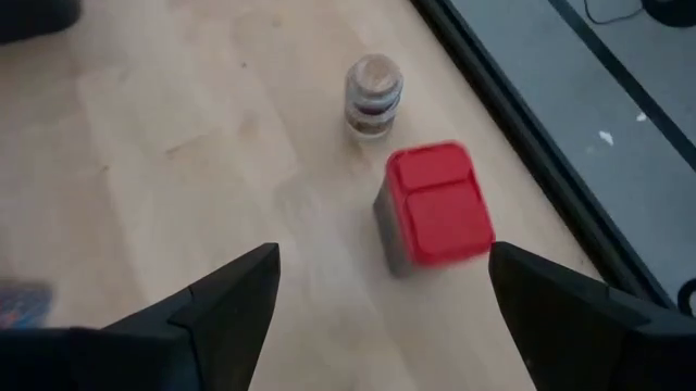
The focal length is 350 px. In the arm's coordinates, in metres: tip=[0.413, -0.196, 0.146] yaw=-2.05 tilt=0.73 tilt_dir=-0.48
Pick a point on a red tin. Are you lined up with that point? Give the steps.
Red tin: at (435, 212)
Going straight down, the gripper lands at: (365, 300)
Gap right in the image ~ 0.034 m
Gap up in the image ~ 0.037 m
Image right, in the arm's axes = (cos(yaw), sin(yaw)) = (cos(-2.05), sin(-2.05)) = (-0.461, -0.887)
Image up, in the arm's axes = (-sin(yaw), cos(yaw)) = (0.887, -0.461)
Move = gap right * image right + gap up * image up = 0.034 * (-0.461, -0.887) + 0.037 * (0.887, -0.461) = (0.017, -0.047) m
New position = tip + move = (0.413, -0.196) + (0.017, -0.047) = (0.430, -0.243) m
Length of the move = sqrt(0.017**2 + (-0.047)**2) = 0.050 m
Lined up (within 0.02 m)? 0.050 >= 0.02, so no
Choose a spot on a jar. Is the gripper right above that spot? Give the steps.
Jar: at (375, 91)
Going straight down, the gripper lands at: (365, 300)
Gap right in the image ~ 0.007 m
Gap up in the image ~ 0.126 m
Image right, in the arm's axes = (cos(yaw), sin(yaw)) = (cos(-2.05), sin(-2.05)) = (-0.461, -0.887)
Image up, in the arm's axes = (-sin(yaw), cos(yaw)) = (0.887, -0.461)
Move = gap right * image right + gap up * image up = 0.007 * (-0.461, -0.887) + 0.126 * (0.887, -0.461) = (0.109, -0.064) m
New position = tip + move = (0.413, -0.196) + (0.109, -0.064) = (0.522, -0.260) m
Length of the move = sqrt(0.109**2 + (-0.064)**2) = 0.126 m
Lined up (within 0.02 m)? 0.126 >= 0.02, so no
